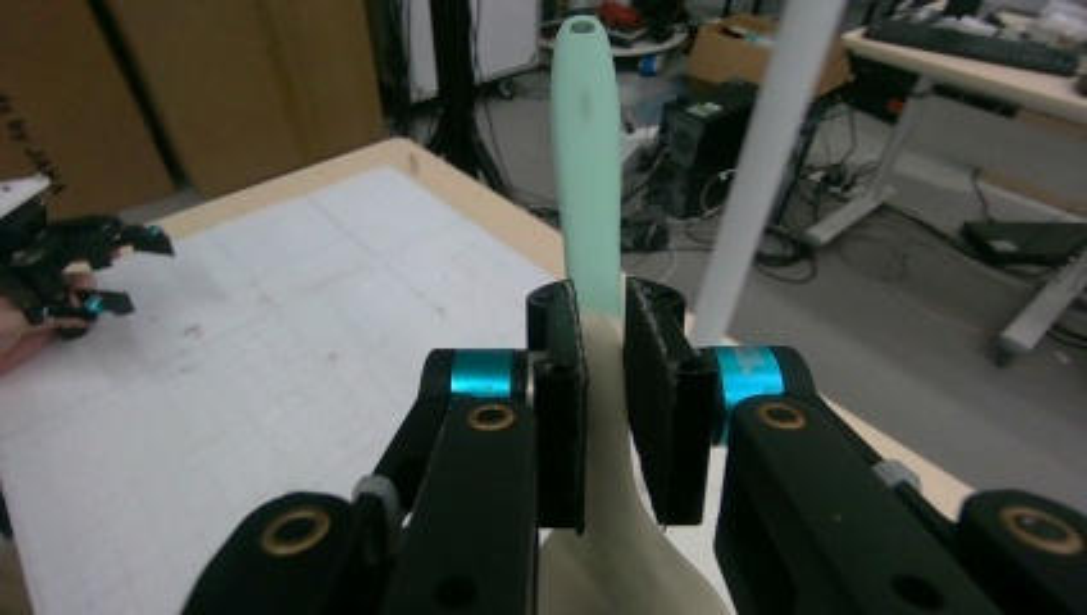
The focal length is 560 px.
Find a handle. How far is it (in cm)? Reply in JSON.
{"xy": [585, 155], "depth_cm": 14.0}
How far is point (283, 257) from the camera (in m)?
0.670
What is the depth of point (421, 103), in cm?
227.2
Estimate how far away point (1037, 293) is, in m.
1.661
